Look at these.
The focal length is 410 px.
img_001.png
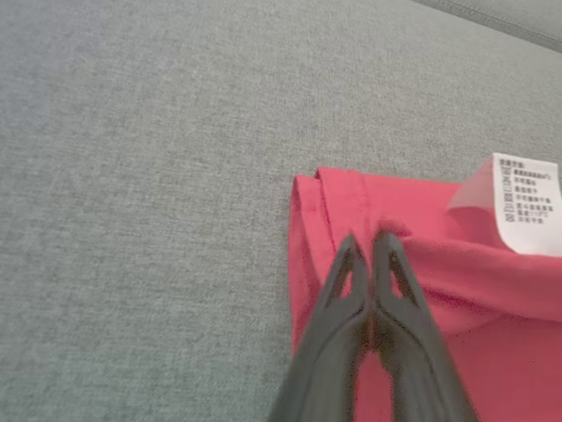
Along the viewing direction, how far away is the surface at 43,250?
14.2 centimeters

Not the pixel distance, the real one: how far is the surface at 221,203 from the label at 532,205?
11.0 centimeters

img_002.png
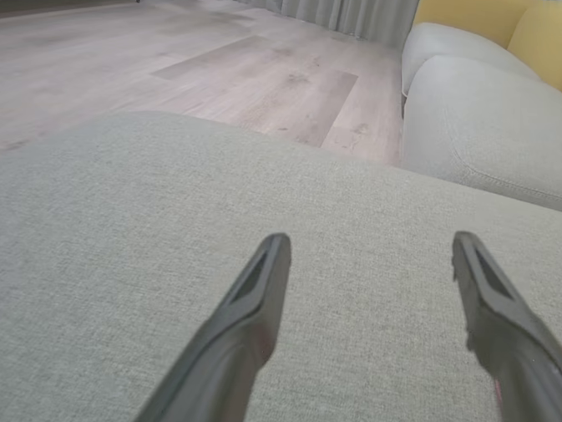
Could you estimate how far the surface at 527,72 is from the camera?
152.8 centimeters

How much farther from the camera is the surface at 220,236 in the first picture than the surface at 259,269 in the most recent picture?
5.9 centimeters

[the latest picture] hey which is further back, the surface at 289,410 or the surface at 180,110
the surface at 180,110

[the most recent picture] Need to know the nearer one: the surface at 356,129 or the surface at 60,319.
the surface at 60,319

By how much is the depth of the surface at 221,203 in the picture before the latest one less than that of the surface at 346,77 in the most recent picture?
206.4 centimeters

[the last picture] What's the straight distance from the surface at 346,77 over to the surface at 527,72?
96.7 centimeters

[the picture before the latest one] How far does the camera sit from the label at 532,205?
11.7 centimeters

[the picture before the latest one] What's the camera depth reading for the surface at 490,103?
24.2 centimeters

